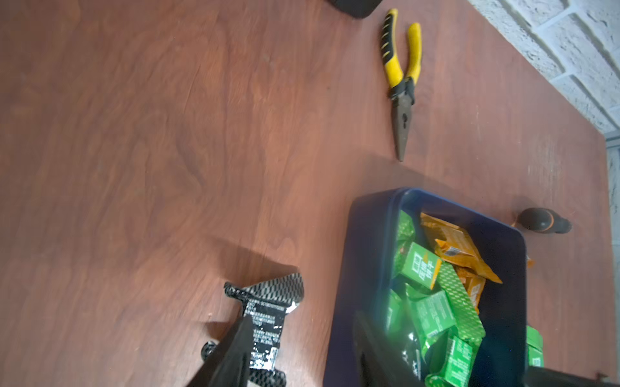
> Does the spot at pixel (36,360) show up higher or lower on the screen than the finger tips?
Lower
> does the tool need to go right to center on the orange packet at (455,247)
Yes
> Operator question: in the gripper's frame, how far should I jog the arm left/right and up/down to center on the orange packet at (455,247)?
Right by 15.2 cm, then down by 5.4 cm
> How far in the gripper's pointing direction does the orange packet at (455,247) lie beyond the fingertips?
11.2 cm
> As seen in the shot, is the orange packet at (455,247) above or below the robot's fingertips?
Above
